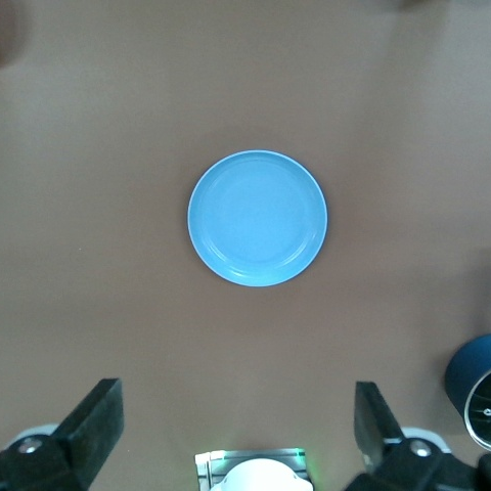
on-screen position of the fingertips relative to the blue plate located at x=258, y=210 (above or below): below
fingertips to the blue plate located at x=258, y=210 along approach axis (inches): 16.9
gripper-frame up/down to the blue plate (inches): up: 2.5
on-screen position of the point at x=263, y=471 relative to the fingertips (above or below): below
